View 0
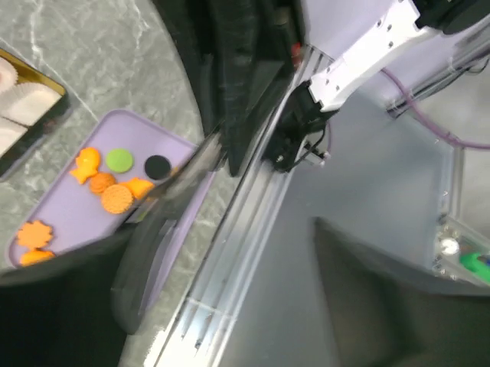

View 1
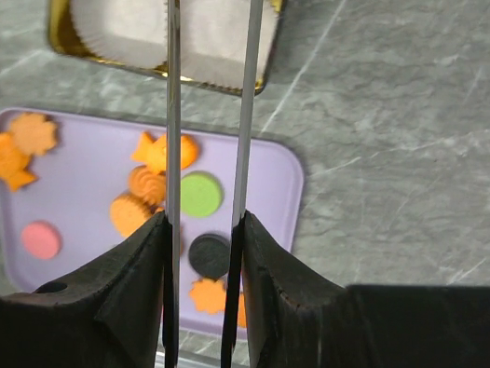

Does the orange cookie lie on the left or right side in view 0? Left.
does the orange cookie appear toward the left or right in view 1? Left.
